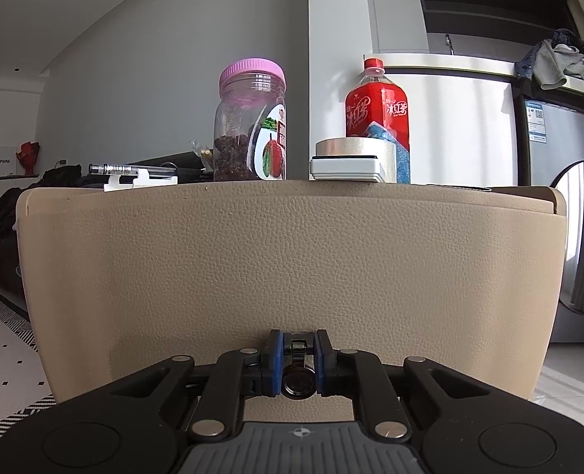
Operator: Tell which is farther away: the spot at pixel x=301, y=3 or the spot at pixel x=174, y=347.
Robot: spot at pixel x=301, y=3
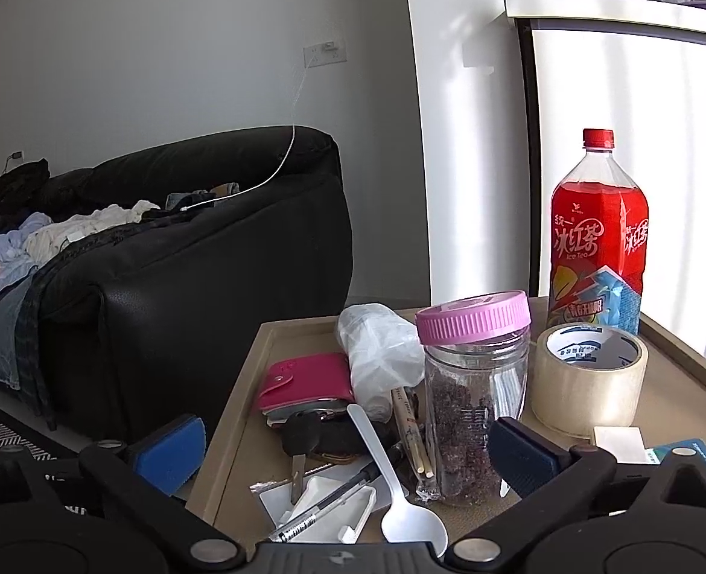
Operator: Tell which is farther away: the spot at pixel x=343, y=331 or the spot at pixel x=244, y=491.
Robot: spot at pixel x=343, y=331
